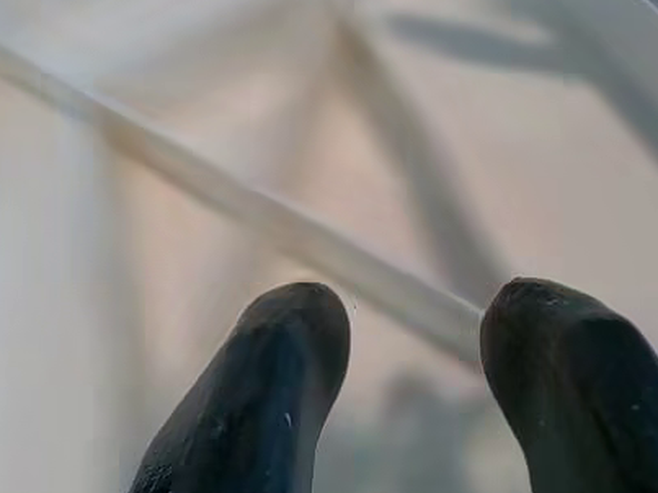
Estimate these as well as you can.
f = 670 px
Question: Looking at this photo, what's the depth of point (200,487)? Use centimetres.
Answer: around 6.0cm

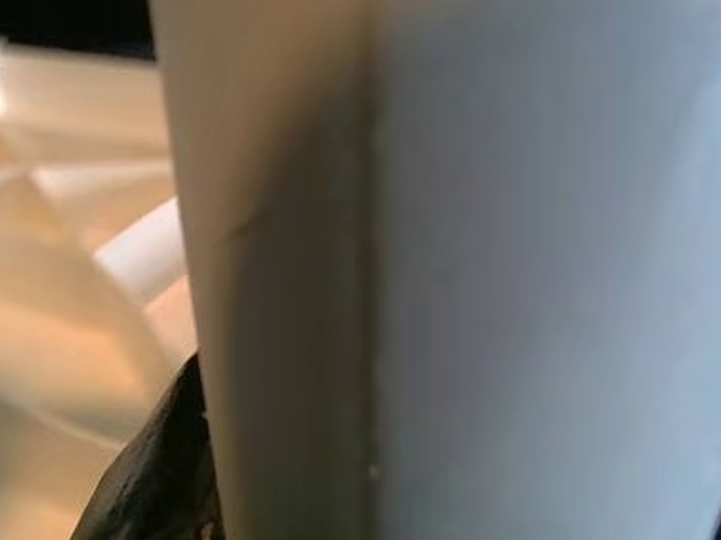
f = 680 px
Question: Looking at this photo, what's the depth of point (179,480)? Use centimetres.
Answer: around 6.3cm

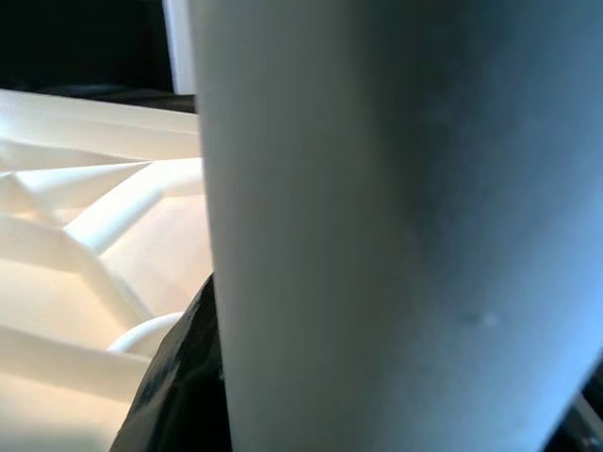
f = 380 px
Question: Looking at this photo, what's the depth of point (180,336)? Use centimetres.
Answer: around 6.7cm

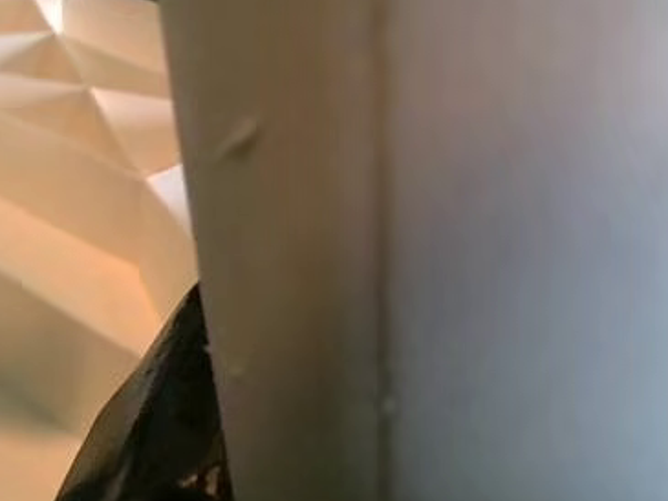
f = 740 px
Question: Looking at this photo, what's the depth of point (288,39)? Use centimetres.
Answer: around 4.8cm

